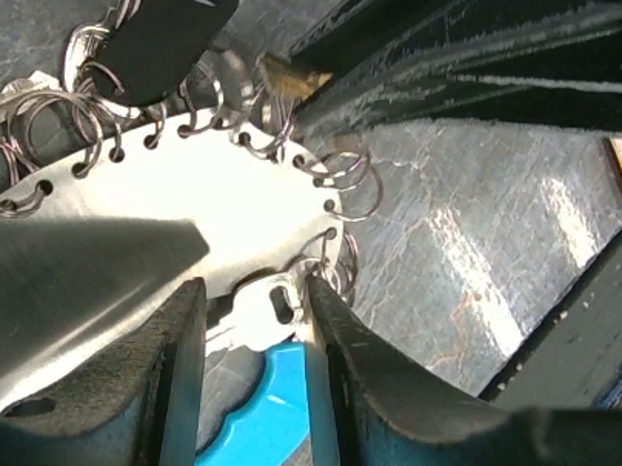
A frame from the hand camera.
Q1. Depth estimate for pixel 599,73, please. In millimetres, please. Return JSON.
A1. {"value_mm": 124}

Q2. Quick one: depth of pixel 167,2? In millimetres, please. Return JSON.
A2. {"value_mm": 149}

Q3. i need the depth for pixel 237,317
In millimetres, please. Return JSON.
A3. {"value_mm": 177}

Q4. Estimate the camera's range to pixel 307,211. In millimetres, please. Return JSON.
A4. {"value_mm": 184}

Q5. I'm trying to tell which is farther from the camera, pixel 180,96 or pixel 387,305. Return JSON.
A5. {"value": "pixel 387,305"}

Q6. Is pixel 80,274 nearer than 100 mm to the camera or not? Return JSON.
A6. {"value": false}

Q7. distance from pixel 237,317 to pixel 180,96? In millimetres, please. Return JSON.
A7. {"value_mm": 65}

